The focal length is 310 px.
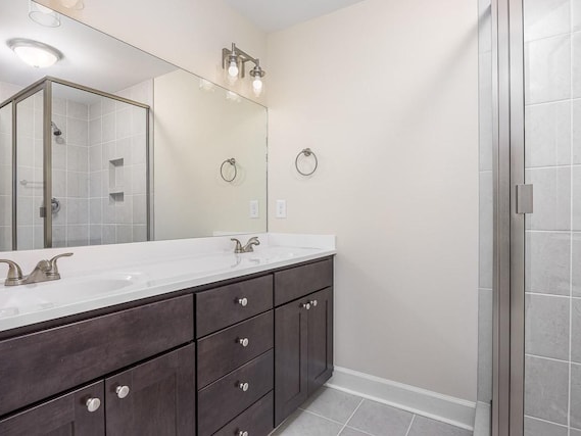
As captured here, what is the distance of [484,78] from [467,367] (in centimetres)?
145

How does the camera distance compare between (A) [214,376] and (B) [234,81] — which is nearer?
(A) [214,376]

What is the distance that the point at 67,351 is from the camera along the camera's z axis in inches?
30.4

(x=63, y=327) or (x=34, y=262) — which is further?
(x=34, y=262)

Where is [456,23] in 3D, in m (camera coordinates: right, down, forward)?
(0.85, -0.99, 1.54)

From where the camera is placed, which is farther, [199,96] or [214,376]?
[199,96]

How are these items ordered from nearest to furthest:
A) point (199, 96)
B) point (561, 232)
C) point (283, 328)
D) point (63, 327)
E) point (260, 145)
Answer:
point (63, 327)
point (561, 232)
point (283, 328)
point (199, 96)
point (260, 145)

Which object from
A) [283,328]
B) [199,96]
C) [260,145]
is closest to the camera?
[283,328]

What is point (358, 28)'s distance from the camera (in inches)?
72.7

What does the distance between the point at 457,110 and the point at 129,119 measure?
1609 mm

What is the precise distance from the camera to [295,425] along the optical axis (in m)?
1.57

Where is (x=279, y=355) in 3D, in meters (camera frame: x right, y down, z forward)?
(-0.05, 0.64, 1.44)

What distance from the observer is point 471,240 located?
1.52 metres

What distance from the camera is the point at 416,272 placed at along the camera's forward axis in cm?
167

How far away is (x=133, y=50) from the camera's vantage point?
148 cm

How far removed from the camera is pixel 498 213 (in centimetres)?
124

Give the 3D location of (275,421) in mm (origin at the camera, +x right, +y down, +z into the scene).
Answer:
(-67, 928, 1413)

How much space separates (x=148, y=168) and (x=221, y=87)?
2.42 feet

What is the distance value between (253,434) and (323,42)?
7.15 ft

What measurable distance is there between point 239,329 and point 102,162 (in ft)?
3.02

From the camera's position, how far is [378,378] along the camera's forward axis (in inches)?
70.4

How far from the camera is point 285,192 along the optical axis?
2146 mm

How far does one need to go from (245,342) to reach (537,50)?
5.11 ft
